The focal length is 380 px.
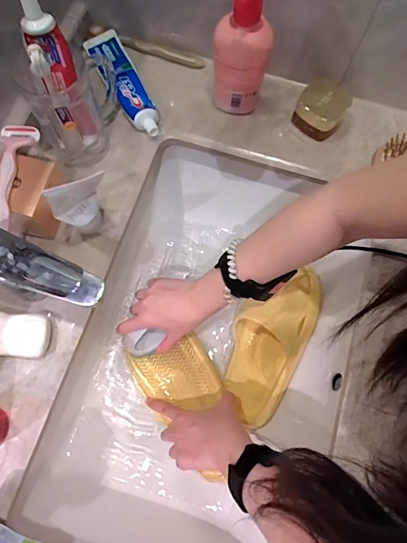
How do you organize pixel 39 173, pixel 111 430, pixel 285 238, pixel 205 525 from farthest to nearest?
pixel 111 430 → pixel 205 525 → pixel 39 173 → pixel 285 238

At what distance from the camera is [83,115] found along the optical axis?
19.39 inches

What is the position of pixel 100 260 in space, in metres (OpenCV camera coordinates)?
(-0.127, -0.014, 0.466)

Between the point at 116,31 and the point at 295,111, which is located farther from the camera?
the point at 116,31

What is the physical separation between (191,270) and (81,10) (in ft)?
1.343

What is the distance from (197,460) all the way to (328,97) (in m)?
0.485

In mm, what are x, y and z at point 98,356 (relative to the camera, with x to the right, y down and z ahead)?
(-162, 131, 586)

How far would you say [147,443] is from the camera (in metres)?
0.557

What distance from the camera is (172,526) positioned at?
48.9 centimetres

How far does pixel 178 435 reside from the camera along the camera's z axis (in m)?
0.481

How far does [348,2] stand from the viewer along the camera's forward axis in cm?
42.7

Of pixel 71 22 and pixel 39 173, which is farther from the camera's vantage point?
pixel 71 22

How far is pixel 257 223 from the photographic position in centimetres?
62.4

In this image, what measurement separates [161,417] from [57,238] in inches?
11.29

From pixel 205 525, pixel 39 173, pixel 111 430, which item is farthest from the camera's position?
pixel 111 430

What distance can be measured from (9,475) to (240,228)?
0.457m

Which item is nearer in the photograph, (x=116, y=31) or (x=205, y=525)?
(x=205, y=525)

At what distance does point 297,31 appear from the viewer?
1.577 feet

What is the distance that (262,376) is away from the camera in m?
0.557

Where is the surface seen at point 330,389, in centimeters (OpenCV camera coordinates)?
(16.7, 15.5, 49.6)

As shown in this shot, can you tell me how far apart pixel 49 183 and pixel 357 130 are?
423 mm

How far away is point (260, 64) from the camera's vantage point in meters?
0.461

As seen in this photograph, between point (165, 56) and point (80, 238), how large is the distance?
0.312 m
